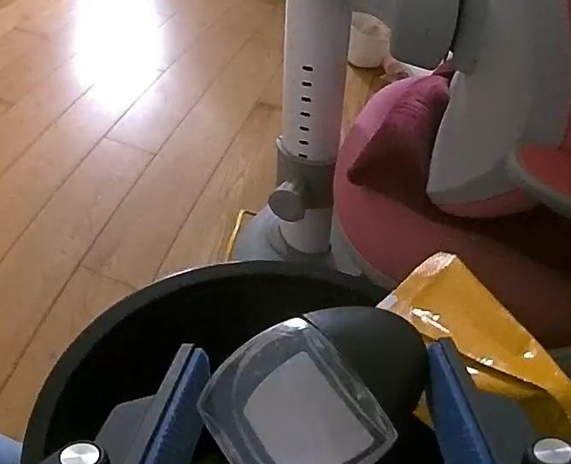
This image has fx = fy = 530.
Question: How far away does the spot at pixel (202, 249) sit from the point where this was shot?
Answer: 0.93 metres

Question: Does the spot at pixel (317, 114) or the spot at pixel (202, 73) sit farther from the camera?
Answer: the spot at pixel (202, 73)

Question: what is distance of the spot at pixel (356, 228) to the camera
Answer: 0.51 metres

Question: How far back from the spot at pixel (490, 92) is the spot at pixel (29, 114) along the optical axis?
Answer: 0.67 metres

